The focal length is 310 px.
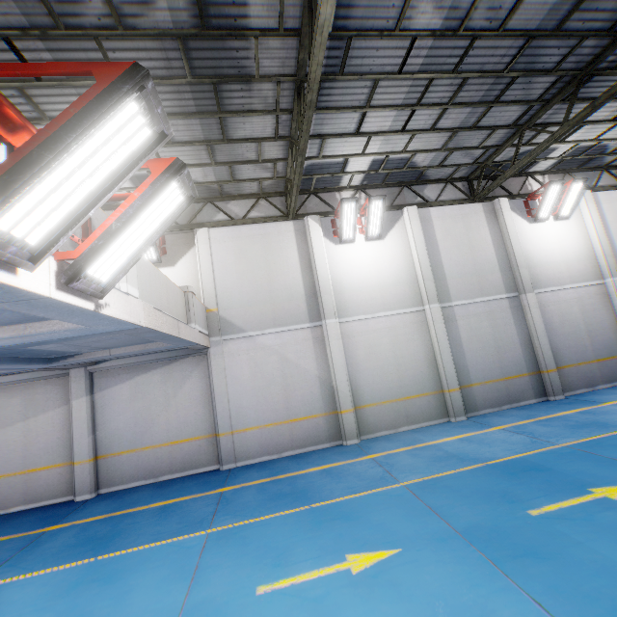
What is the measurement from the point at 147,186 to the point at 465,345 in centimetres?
1142

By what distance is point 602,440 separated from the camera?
7.12 metres

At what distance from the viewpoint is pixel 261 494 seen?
7273 mm

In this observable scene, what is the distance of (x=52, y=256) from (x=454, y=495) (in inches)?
278

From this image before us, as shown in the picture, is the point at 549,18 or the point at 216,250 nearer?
the point at 549,18

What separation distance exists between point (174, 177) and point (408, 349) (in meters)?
9.79

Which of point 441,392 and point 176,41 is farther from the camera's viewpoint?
point 441,392

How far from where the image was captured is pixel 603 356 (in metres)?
12.0

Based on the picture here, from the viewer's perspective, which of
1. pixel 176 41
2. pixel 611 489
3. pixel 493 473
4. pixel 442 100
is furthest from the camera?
pixel 442 100

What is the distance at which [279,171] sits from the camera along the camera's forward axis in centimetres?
1030

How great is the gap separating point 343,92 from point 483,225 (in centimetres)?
808

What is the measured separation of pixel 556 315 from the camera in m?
12.1

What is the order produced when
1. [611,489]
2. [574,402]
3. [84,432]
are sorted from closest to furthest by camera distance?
[611,489] → [84,432] → [574,402]

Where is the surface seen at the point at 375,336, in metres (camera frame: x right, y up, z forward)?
(2.39, -1.01, 10.98)

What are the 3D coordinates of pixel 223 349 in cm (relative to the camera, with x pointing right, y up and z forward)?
(-283, -136, 1022)

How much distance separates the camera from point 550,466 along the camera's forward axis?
6.28m

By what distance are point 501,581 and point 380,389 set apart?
7.05 meters

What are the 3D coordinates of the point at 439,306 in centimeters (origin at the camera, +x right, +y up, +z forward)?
(477, 9, 1127)

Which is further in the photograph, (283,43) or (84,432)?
(84,432)

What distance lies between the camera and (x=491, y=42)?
22.8 feet

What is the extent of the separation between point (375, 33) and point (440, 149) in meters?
5.30

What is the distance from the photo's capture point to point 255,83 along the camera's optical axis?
22.9ft

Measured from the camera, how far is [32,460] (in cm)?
913
